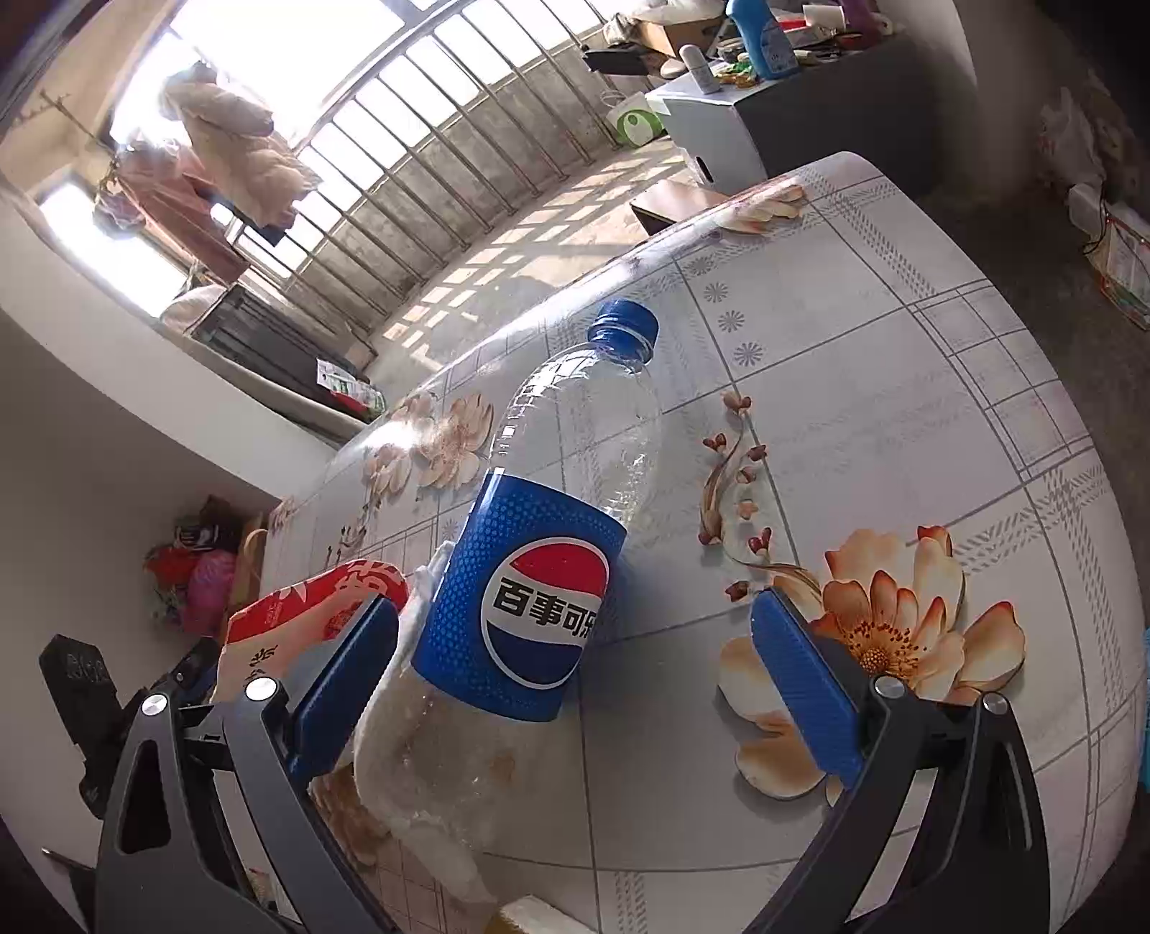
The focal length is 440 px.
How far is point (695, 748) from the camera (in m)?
0.13
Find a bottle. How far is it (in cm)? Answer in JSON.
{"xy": [517, 601], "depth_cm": 13.3}
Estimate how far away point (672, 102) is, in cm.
64.2
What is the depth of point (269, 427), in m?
1.16
